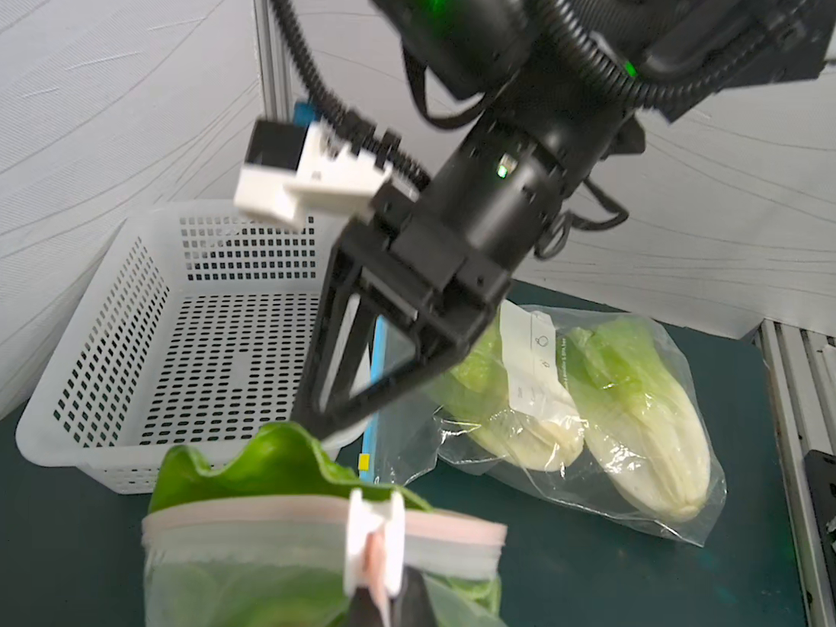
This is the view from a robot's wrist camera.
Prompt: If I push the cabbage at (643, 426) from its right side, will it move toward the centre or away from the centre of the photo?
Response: Toward the centre

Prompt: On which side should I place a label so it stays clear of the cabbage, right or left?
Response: Left

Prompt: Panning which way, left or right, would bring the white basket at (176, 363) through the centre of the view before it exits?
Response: Left

